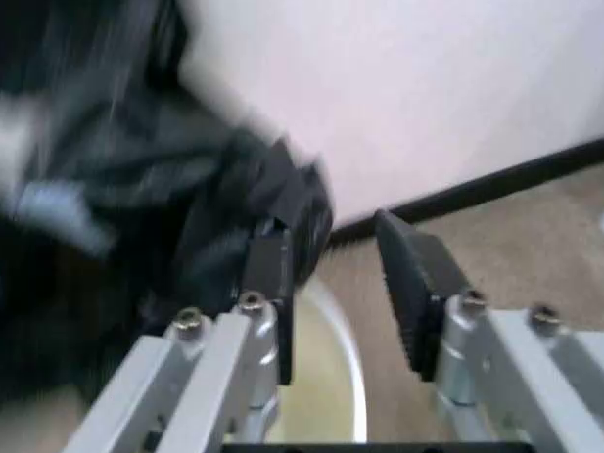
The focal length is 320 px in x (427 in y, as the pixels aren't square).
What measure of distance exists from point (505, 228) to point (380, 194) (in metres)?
0.249

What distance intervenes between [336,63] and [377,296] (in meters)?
0.335

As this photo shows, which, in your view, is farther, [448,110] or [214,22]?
[448,110]

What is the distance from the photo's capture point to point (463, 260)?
2.008ft

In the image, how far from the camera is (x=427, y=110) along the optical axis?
561 mm

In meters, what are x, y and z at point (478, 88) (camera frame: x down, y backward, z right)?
(-0.178, -0.547, 0.303)

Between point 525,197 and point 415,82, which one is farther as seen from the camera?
point 525,197

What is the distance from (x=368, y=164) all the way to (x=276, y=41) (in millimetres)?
244

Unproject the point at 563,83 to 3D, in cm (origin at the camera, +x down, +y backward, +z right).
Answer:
(-18.6, -55.3, 45.4)

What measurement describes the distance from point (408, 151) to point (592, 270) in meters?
0.340

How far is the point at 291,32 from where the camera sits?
0.476 meters

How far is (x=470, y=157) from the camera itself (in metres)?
0.622

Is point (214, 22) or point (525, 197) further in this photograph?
point (525, 197)

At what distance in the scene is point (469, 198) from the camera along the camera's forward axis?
66.9cm

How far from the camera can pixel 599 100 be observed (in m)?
0.576

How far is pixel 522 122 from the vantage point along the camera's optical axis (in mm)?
589

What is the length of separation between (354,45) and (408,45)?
8.6 centimetres

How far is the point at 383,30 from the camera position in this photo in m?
0.485

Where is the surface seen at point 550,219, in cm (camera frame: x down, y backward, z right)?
(-1.0, -60.9, 47.8)

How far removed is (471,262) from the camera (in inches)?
23.91

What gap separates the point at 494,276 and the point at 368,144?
0.292 m
